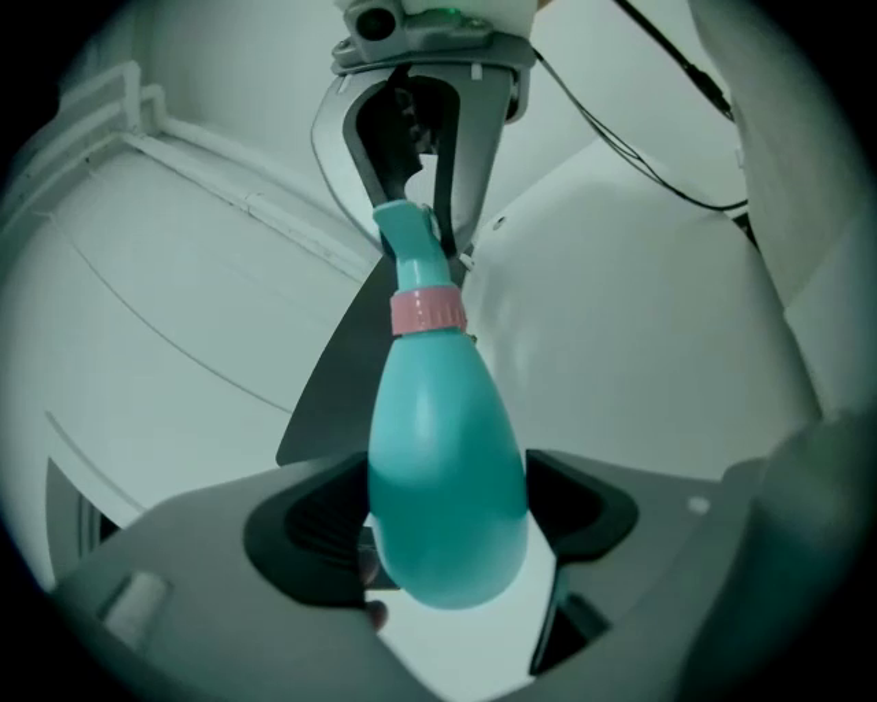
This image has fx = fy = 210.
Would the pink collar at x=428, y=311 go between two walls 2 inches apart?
Yes
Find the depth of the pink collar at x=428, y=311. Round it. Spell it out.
Four inches
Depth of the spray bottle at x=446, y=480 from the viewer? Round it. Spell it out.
Three inches
